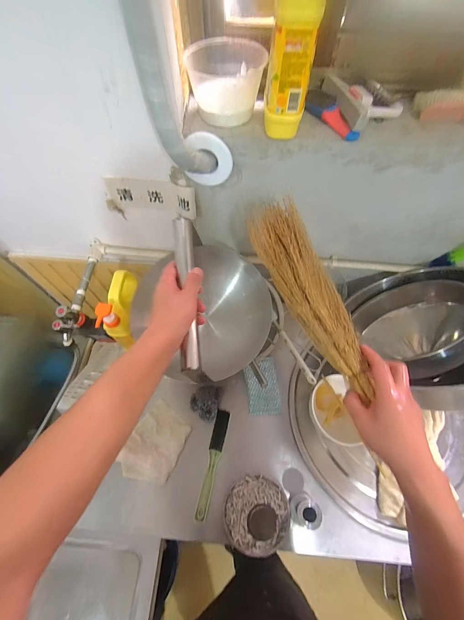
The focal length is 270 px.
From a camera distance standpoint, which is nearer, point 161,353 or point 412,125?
point 161,353

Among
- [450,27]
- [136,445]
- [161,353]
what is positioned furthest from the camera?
[136,445]

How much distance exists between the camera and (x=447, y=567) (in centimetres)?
29.9

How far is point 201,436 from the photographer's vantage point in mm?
752

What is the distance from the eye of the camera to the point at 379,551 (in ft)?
1.801

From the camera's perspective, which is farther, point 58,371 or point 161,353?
point 58,371

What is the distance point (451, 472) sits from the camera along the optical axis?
62.9cm

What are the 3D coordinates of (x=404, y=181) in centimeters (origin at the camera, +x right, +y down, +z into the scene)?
(33.9, -25.4, 53.2)

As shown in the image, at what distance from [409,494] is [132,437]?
57.0cm

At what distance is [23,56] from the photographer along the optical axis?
0.669 metres

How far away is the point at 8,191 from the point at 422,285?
1108mm

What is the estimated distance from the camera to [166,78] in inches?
15.78

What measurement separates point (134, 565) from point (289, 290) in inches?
27.39

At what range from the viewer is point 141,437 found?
659 mm

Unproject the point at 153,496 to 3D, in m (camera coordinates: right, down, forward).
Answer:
(-0.192, 0.457, 0.662)

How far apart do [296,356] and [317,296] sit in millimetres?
230

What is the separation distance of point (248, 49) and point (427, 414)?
2.720 ft

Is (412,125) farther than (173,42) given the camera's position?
Yes

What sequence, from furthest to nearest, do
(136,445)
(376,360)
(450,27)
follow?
(136,445)
(450,27)
(376,360)

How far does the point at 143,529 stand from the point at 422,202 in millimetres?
965

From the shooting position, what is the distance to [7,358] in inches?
40.12

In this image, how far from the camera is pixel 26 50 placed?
2.187 feet

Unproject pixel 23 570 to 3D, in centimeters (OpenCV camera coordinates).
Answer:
(-16.2, 20.2, 21.0)
